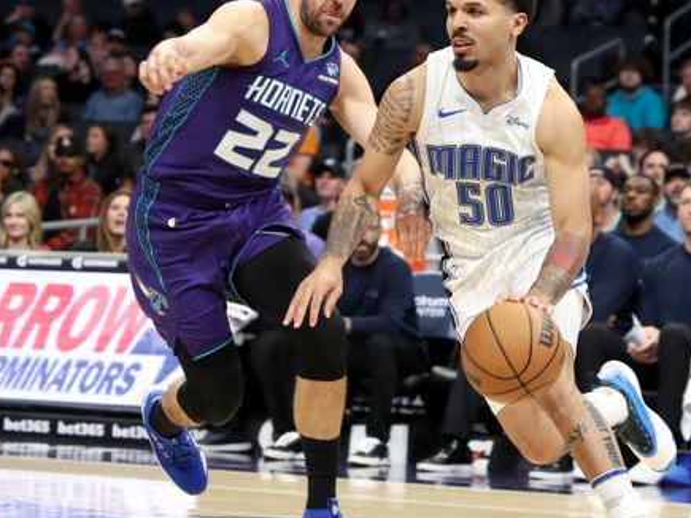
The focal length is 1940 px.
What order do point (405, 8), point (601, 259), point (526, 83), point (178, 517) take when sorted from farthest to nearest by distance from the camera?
point (405, 8)
point (601, 259)
point (178, 517)
point (526, 83)

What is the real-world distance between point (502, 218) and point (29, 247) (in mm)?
6676

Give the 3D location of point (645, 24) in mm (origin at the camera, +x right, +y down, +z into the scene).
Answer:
(2564, -2002, 16508)

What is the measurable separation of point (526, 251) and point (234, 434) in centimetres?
595

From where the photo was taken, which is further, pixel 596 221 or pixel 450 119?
pixel 596 221

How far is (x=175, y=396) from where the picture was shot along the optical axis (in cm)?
682

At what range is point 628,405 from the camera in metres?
6.37

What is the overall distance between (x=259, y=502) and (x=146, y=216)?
194 centimetres

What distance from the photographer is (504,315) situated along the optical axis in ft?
17.3

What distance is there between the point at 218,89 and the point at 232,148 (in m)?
0.20

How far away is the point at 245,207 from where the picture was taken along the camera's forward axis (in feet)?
21.1

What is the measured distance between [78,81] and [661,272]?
8.42 meters

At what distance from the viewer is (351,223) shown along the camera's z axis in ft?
18.7

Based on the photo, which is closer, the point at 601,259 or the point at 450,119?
the point at 450,119

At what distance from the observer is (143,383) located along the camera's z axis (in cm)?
1095

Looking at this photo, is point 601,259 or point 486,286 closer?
point 486,286

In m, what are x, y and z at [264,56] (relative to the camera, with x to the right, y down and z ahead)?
(-0.26, -0.65, 6.25)

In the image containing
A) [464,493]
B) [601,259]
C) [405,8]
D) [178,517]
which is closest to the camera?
[178,517]

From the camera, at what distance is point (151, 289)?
6602 mm

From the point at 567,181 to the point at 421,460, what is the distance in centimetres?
580

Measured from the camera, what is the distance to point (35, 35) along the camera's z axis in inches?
758

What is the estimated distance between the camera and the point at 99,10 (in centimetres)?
1979

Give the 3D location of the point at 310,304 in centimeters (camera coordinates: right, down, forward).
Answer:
(-10, 13, 579)
